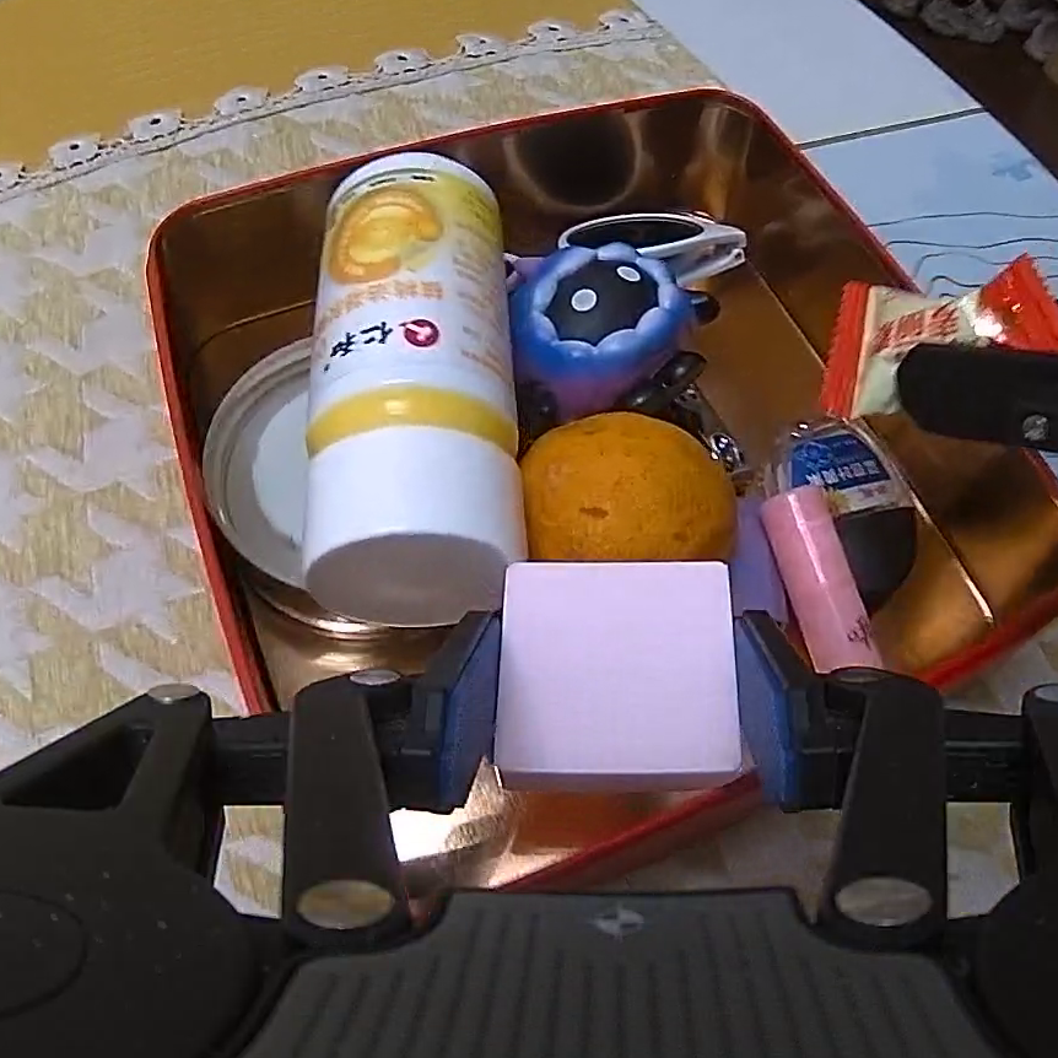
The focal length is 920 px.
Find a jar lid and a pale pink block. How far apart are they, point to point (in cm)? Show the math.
Jar lid: pixel (258, 475), depth ≈ 21.4 cm
Pale pink block: pixel (620, 678), depth ≈ 14.1 cm
Difference in the image plane ≈ 9.2 cm
Depth difference = 21.4 - 14.1 = 7.3 cm
Total distance = sqrt(difference in the image plane^2 + depth difference^2) = sqrt(9.2^2 + 7.3^2) = 11.7 cm
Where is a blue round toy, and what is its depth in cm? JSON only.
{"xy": [595, 328], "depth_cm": 22.2}
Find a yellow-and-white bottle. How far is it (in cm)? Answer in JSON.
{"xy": [408, 383], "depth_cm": 17.6}
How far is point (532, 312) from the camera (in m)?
0.226
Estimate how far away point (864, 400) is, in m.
0.185
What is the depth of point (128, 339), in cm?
26.5
